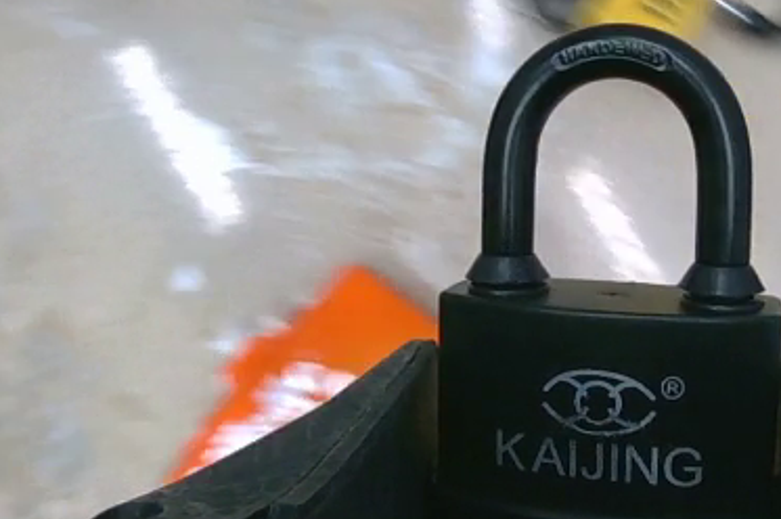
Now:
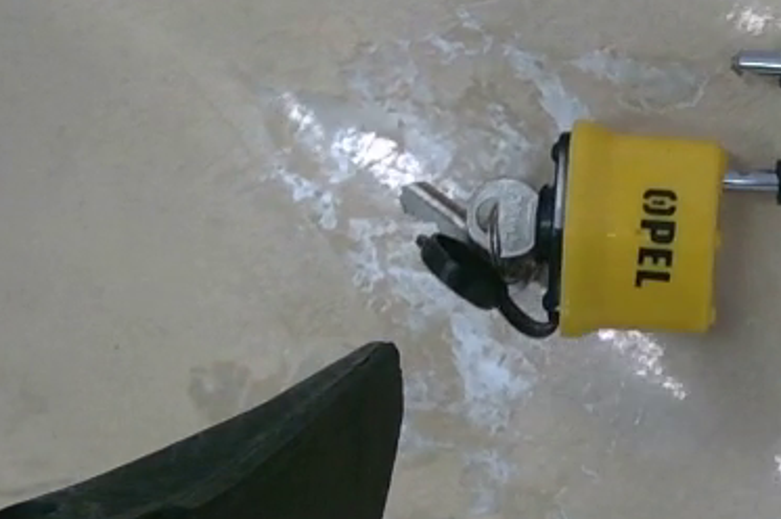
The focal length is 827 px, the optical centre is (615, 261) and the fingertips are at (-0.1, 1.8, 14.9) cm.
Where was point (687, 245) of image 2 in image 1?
[684, 7]
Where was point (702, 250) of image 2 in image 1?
[691, 16]
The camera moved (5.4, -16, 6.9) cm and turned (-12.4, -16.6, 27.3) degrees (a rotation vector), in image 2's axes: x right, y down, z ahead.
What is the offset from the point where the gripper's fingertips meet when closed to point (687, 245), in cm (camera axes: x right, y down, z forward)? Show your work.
In image 1: (684, 7)
Lens distortion: small
With the camera's turn undone = (684, 7) rotated by (12.4, 16.6, -27.3) degrees = (755, -284)
Disparity in y = -284 - 245 = -529 px
Pixels from centre = -284 - 261 = -545 px
Depth = (focal length * move down - pixels from centre * move ahead) / disparity = (827 * (-16) - (-545) * 6.9) / (-529) = (-13232 - (-3760.5)) / (-529) = -9471.5 / (-529) = 17.9 cm
Right of the camera = (x - centre x) * depth / focal length = (687 - 615) * 17.9 / 827 = 1.6 cm
Down from the camera = (y - centre y) * depth / focal length = (245 - 261) * 17.9 / 827 = -0.3 cm
From the fingertips = (right, down, depth) - fingertips = (1.6, -0.3, 17.9) - (-0.1, 1.8, 14.9) = (1.7, -2.1, 3.0) cm
Would the fingertips close on that exact spot? no
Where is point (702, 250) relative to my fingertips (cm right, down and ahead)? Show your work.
In image 1: (691, 16)
Lens distortion: small
With the camera's turn undone = (691, 16) rotated by (12.4, 16.6, -27.3) degrees = (767, -279)
Disparity in y = -279 - 250 = -529 px
Pixels from centre = -279 - 261 = -540 px
Depth = (focal length * move down - pixels from centre * move ahead) / disparity = (827 * (-16) - (-540) * 6.9) / (-529) = (-13232 - (-3726)) / (-529) = -9506 / (-529) = 18.0 cm
Right of the camera = (x - centre x) * depth / focal length = (702 - 615) * 18.0 / 827 = 1.9 cm
Down from the camera = (y - centre y) * depth / focal length = (250 - 261) * 18.0 / 827 = -0.2 cm
From the fingertips = (right, down, depth) - fingertips = (1.9, -0.2, 18.0) - (-0.1, 1.8, 14.9) = (2.0, -2.0, 3.1) cm
Would the fingertips close on that exact spot? no
